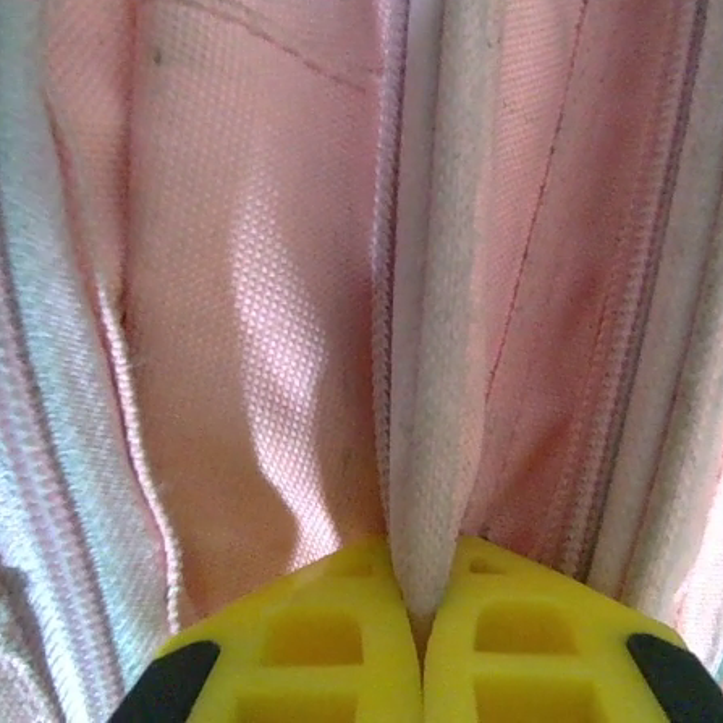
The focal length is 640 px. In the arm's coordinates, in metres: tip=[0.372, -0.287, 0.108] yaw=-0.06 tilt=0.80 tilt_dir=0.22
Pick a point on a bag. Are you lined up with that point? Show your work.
Bag: pixel (424, 432)
Going straight down, the gripper lands at: (377, 543)
Gap right in the picture ~ -0.006 m, after correcting for the viewing angle (in raw pixels, the point is right of the landing spot)
Gap up in the picture ~ 0.026 m
Picture right, in the arm's axes = (cos(yaw), sin(yaw)) = (cos(-0.06), sin(-0.06)) = (0.998, -0.060)
Picture up, in the arm's axes = (-sin(yaw), cos(yaw)) = (0.060, 0.998)
Move = gap right * picture right + gap up * picture up = -0.006 * (0.998, -0.060) + 0.026 * (0.060, 0.998) = (-0.004, 0.026) m
Goal = tip + move = (0.372, -0.287) + (-0.004, 0.026) = (0.368, -0.261) m
Length of the move = sqrt((-0.004)**2 + 0.026**2) = 0.026 m
Lined up (within 0.02 m)? 0.026 >= 0.02, so no
